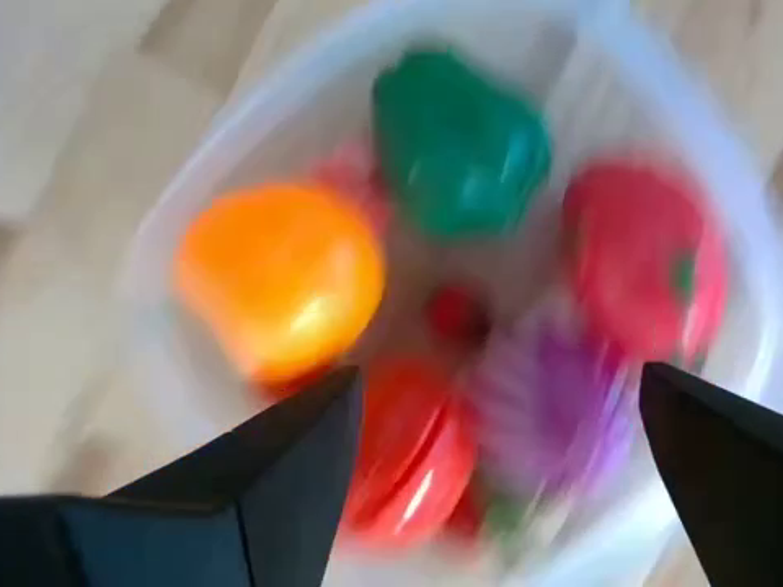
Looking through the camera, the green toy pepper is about 5.5 in away.
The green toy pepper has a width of 2.0 in.
